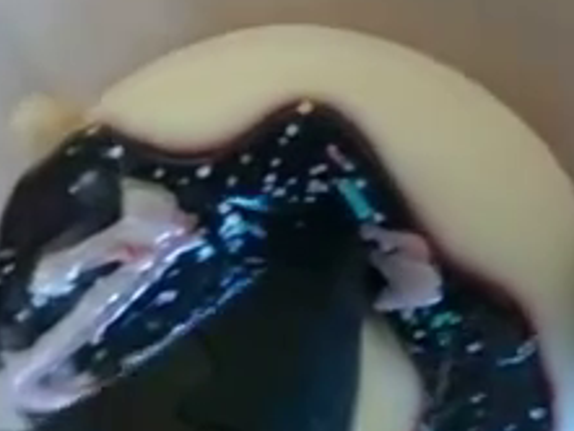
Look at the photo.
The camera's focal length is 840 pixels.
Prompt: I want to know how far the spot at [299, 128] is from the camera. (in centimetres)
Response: Close to 9.3 cm.

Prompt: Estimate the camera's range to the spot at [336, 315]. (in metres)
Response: 0.083 m.

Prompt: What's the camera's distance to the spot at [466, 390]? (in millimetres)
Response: About 101 mm.

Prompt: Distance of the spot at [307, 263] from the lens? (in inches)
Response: About 3.4 in.

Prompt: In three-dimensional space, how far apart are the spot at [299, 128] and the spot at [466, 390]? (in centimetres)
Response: My estimate is 3.8 cm.

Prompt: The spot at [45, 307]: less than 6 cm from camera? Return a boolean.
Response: false

